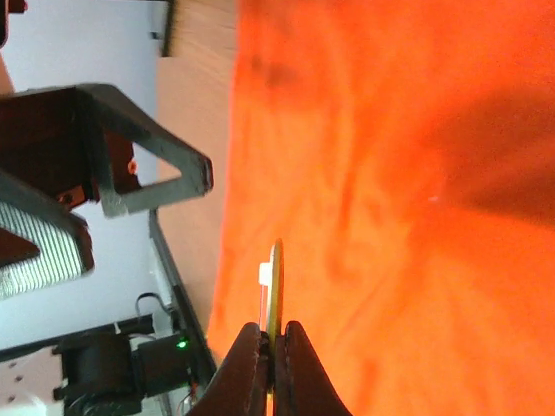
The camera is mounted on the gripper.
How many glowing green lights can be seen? There is one glowing green light.
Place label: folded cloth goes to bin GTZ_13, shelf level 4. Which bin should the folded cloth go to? Bin GTZ_13
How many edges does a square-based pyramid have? Eight edges
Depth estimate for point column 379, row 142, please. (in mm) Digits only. 149
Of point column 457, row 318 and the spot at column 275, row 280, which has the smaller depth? spot at column 275, row 280
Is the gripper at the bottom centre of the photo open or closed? Closed, or nearly closed
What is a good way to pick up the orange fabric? Pinch a raised fold or an edge and lift it slowly so it doesn't snag or bunch up.
